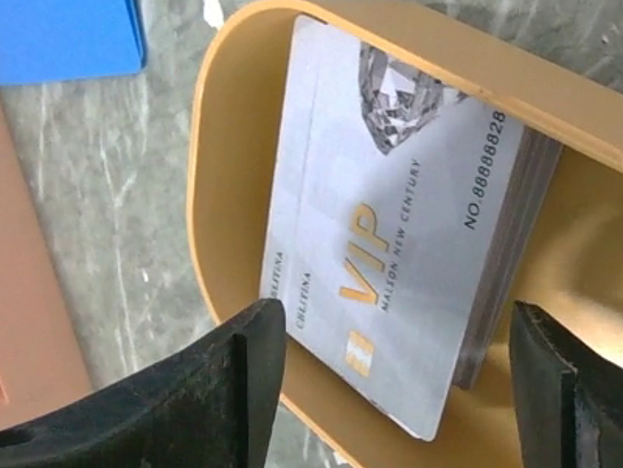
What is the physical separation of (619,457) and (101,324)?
339mm

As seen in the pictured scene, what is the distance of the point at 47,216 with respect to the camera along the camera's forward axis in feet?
1.27

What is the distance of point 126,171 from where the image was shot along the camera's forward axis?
1.006 feet

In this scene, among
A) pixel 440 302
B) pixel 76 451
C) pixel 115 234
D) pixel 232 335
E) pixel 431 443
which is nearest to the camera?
pixel 76 451

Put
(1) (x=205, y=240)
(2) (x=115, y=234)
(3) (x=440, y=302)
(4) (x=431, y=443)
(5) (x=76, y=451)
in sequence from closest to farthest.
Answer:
(5) (x=76, y=451) → (3) (x=440, y=302) → (4) (x=431, y=443) → (1) (x=205, y=240) → (2) (x=115, y=234)

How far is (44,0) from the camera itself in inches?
12.17

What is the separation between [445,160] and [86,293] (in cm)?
28.3

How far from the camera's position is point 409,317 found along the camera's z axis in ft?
0.51

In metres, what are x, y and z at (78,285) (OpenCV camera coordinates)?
(-0.120, 0.027, 0.379)

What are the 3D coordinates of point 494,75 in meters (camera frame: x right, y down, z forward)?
(0.033, -0.028, 0.117)

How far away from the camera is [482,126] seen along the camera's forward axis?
0.13m

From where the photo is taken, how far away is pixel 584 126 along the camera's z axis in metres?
0.10

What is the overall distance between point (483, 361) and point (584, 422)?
96mm

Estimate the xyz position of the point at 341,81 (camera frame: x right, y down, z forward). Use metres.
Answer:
(0.007, -0.034, 0.151)

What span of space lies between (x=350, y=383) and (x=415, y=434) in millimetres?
23

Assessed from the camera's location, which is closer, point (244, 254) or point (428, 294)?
point (428, 294)

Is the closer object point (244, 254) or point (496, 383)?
point (496, 383)

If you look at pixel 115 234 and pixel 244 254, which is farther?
pixel 115 234

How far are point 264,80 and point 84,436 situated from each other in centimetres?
11.3

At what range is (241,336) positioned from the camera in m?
0.12

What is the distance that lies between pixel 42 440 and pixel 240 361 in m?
0.04

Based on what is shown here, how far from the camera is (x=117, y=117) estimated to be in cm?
30.0

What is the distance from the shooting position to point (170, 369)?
4.24 inches
